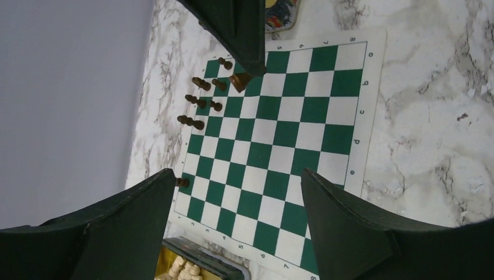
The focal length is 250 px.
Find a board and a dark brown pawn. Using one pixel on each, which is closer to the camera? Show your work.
Board: pixel (290, 125), depth ≈ 36.3 cm
Dark brown pawn: pixel (191, 98), depth ≈ 45.4 cm
Depths: 36.3 < 45.4
Closer to the camera: board
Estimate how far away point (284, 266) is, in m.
0.33
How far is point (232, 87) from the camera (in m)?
0.45
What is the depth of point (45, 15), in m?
0.50
